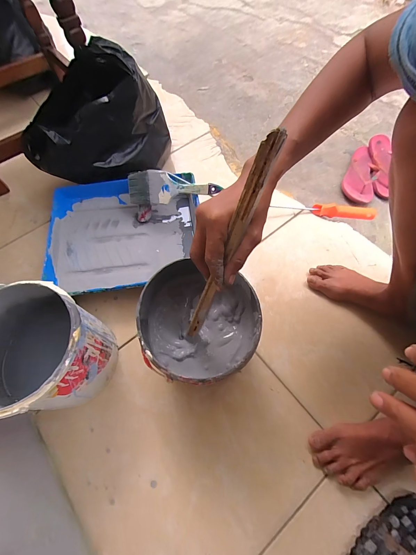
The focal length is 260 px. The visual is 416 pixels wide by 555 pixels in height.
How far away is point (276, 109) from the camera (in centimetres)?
108.9

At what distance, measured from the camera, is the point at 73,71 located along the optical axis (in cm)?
52.5

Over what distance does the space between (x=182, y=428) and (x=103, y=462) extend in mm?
147

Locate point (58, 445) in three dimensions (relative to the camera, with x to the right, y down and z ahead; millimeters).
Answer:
(-267, 299, 455)

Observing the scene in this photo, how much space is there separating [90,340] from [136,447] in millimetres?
218

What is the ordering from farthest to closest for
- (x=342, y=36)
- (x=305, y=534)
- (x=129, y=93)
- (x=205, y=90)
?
(x=342, y=36)
(x=205, y=90)
(x=129, y=93)
(x=305, y=534)

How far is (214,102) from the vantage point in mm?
1130

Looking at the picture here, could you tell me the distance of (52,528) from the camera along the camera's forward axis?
36.7 centimetres

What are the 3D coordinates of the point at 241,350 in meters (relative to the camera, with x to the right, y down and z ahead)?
(0.053, 0.115, 0.401)

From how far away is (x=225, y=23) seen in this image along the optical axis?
1.539 m

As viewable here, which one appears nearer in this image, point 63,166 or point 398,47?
point 398,47

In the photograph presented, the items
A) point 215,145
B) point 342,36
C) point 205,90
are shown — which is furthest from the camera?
point 342,36

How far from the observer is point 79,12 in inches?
61.39

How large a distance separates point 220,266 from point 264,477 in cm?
40.5

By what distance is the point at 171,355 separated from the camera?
15.91 inches

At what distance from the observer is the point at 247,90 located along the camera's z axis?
1166 mm

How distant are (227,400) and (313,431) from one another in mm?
161

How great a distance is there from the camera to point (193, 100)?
112.2 cm

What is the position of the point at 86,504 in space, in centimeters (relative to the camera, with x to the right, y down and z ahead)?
(-20.2, 37.7, 42.4)

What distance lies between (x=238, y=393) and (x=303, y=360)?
0.150m

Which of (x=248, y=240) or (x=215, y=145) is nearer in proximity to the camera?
(x=248, y=240)

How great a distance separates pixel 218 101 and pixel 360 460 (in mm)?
1307

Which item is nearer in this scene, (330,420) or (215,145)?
(330,420)
